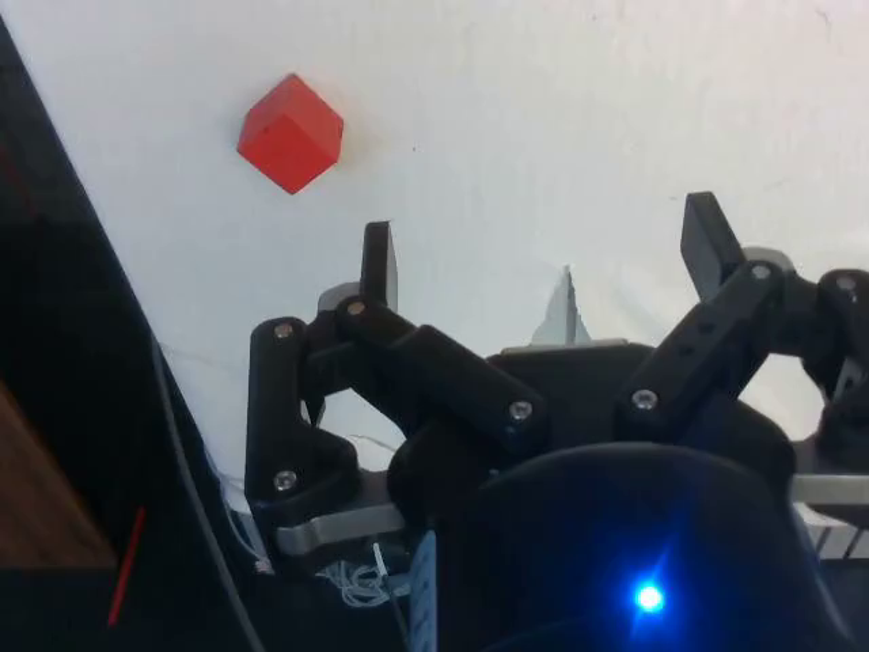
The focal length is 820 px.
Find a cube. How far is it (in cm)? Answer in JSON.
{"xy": [289, 133], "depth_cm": 54.3}
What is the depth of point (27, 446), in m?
0.949
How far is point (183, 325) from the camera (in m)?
0.749
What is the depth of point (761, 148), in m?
0.609
